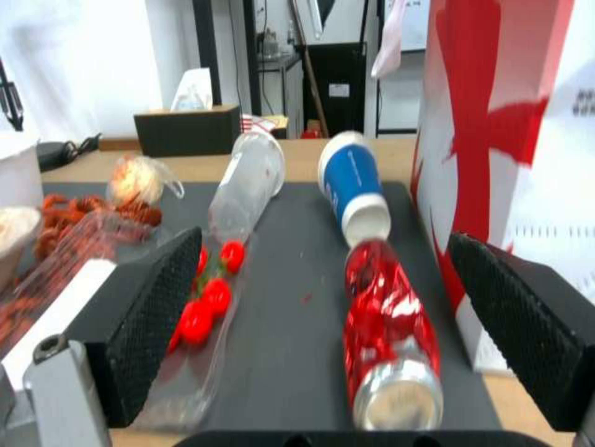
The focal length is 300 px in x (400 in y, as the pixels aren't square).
> Locate the tipped blue cup with one point.
(352,186)
> The crushed red can at (390,322) from the spot at pixel (460,213), distance in inches? Number only.
3.9
> Does this frame include the takeout bag? Return a boolean.
true
